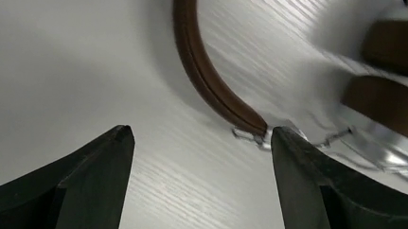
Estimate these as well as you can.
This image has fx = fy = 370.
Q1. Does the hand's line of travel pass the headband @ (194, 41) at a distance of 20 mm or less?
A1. yes

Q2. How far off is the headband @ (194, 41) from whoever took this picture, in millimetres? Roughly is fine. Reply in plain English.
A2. From the lens, the headband @ (194, 41) is about 193 mm away.

